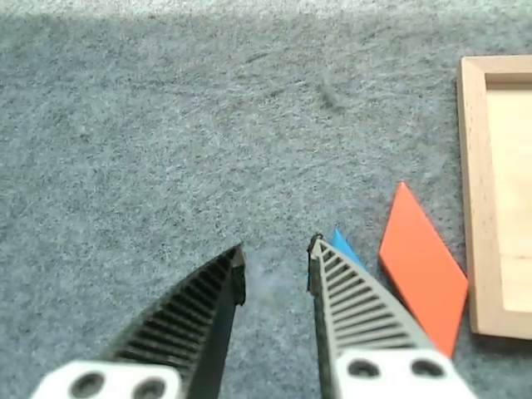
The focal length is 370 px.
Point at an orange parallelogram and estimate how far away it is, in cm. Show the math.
Pixel: (423, 267)
Edges: (394, 290), (450, 253)
Size in the image = sqrt((450 - 394)^2 + (290 - 253)^2) = 67 px
True size: about 2.6 cm
Depth = focal length * true size / size in the image = 370 * 2.6 / 67 = 14.4 cm
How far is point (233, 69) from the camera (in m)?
0.207
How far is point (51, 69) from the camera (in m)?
0.235
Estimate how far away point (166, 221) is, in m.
0.185
